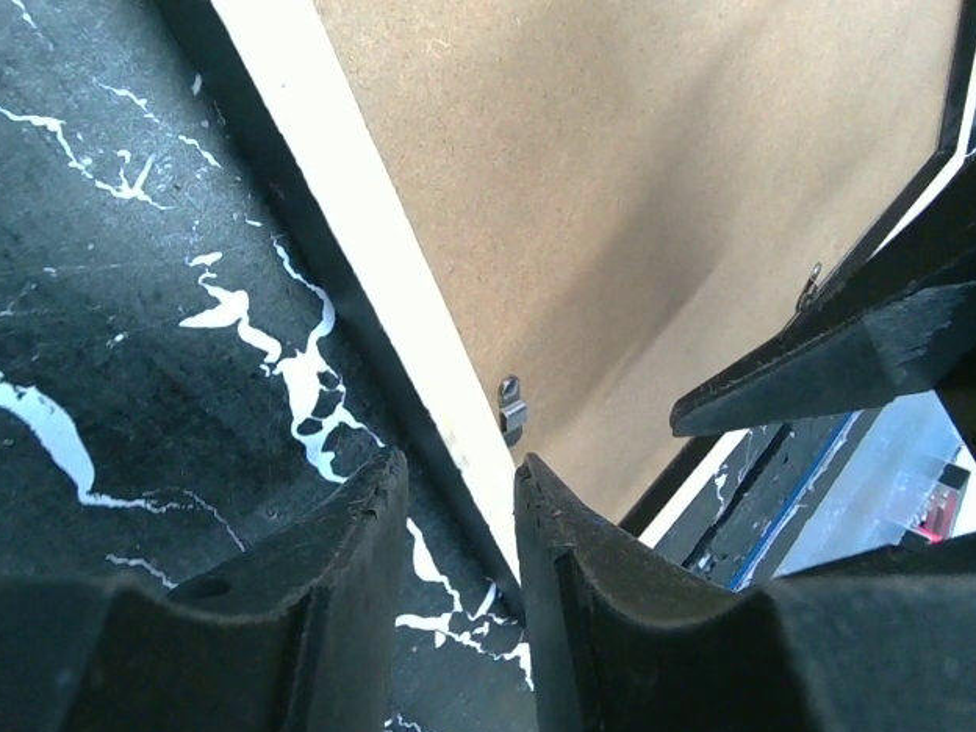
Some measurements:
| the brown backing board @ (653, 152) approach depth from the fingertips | 8.6 centimetres |
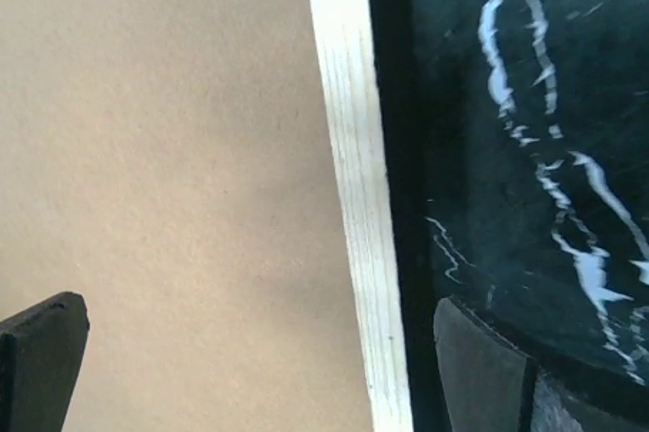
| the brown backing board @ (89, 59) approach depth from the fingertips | 10.1 centimetres |
